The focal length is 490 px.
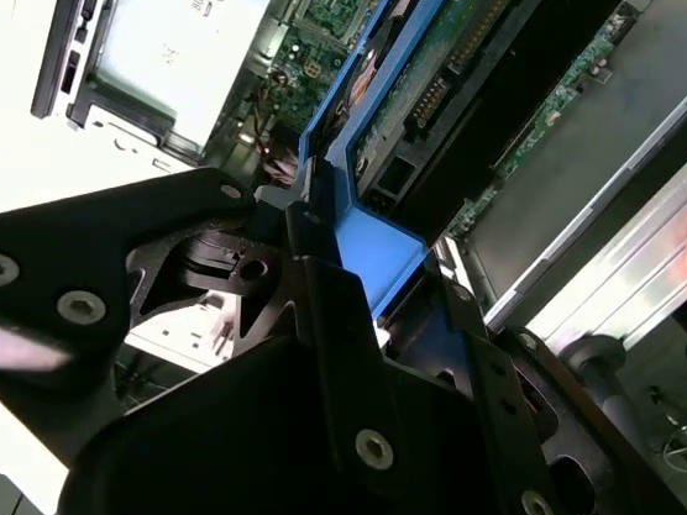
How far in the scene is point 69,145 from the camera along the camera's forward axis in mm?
341

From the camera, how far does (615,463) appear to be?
9.6 cm

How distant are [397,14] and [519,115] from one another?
9.6 cm

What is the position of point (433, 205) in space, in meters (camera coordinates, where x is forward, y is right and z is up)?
(0.132, 0.024, 0.014)

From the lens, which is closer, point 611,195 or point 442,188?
point 442,188

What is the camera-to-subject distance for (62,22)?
10.21 inches

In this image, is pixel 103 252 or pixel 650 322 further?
pixel 650 322

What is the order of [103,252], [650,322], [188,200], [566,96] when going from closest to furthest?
[103,252], [188,200], [566,96], [650,322]

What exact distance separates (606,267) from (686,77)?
10.56 inches

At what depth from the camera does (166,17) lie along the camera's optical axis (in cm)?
26.9

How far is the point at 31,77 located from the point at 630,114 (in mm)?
394

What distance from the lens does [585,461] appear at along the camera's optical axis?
100 millimetres

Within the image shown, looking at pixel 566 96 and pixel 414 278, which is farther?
pixel 566 96

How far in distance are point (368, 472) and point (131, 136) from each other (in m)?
0.283

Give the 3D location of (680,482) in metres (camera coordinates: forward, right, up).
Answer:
(1.808, 1.210, -0.808)

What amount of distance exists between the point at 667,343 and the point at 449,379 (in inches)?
71.38

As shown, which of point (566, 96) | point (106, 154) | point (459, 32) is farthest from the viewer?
point (566, 96)

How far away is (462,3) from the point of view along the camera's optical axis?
0.416 ft

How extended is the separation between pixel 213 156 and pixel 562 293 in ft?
1.374

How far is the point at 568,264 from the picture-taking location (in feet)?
1.098

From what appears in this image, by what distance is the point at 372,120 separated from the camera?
15.7 cm

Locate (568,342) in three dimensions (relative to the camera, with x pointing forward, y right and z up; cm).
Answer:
(59.5, 26.9, -10.2)

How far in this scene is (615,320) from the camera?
57.6 centimetres
